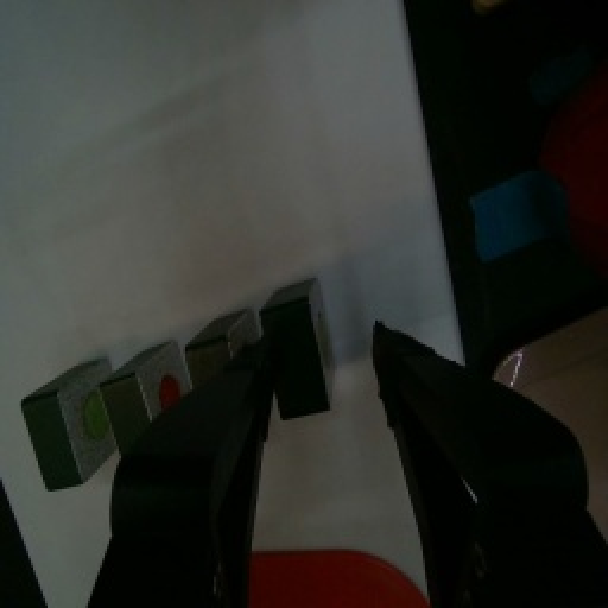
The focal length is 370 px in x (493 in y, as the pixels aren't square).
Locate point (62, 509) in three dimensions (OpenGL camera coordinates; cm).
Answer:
(-14.2, -9.1, -21.6)

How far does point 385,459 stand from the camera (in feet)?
0.626

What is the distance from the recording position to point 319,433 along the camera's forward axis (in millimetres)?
192

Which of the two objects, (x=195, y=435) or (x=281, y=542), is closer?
(x=195, y=435)

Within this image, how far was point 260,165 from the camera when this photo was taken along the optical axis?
17.6 cm

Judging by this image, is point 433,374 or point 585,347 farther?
point 585,347

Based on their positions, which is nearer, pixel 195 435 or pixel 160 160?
pixel 195 435

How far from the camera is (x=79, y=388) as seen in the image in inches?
7.00

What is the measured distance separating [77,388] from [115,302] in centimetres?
3.6

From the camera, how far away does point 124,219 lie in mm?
187

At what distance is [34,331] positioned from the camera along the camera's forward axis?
20.1 cm

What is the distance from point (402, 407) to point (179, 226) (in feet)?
0.411

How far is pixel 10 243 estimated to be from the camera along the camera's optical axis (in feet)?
0.643

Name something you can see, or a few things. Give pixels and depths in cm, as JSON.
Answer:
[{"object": "cut sections", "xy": [295, 352], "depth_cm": 15.1}]

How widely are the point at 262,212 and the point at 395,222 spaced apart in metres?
0.063

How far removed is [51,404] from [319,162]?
0.148 meters

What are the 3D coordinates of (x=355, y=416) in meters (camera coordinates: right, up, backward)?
(0.025, -0.043, -0.189)

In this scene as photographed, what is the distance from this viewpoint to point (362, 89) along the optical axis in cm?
16.7
